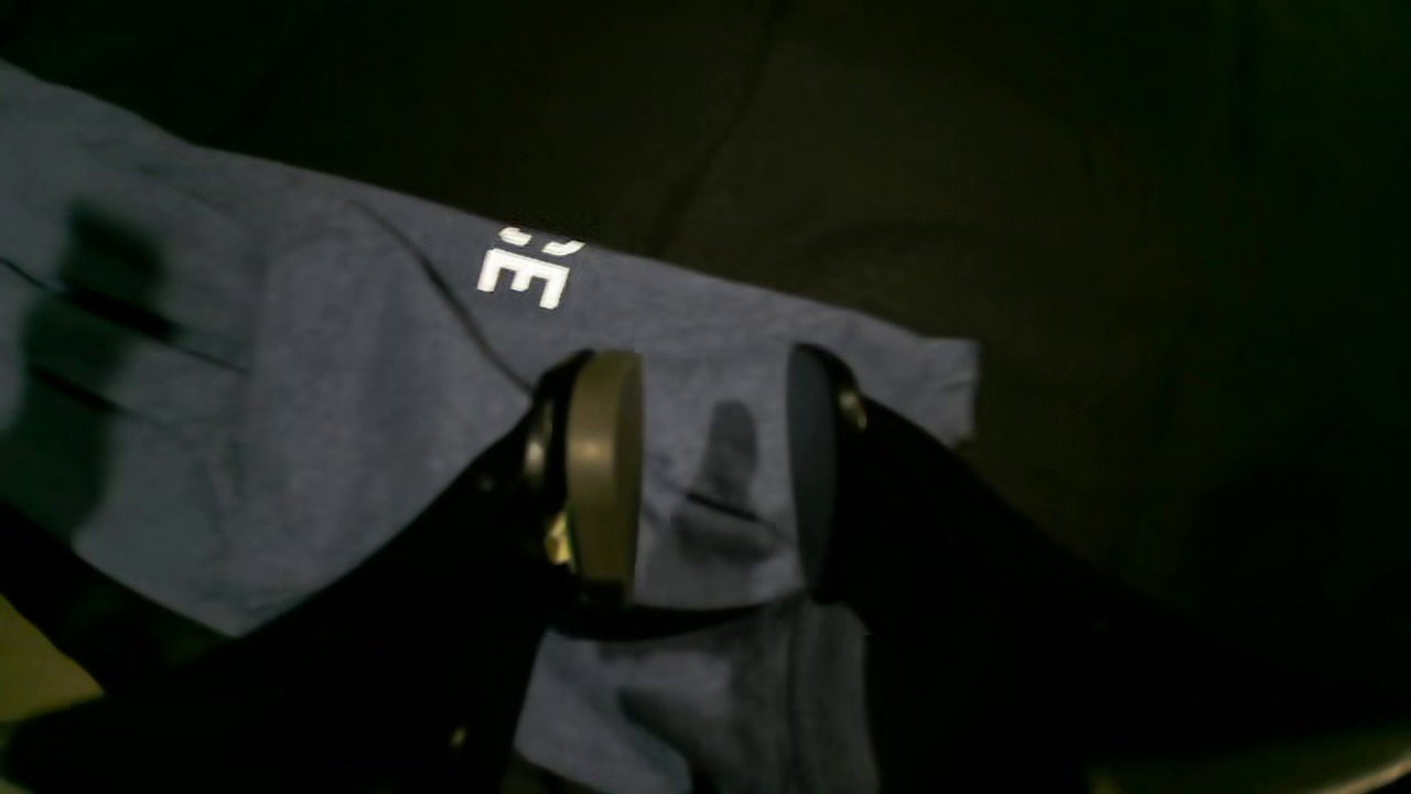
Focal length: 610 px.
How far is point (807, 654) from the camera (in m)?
0.225
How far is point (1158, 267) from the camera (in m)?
0.270
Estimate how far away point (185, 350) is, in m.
0.268
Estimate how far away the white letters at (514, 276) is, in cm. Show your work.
Physical size: about 3.8 cm
Opposite edges: (481, 267), (563, 289)
Size in the image = sqrt((563 - 481)^2 + (289 - 267)^2) = 85 px
Distance from the camera = focal length * physical size / size in the image = 610 * 3.8 / 85 = 27.3 cm
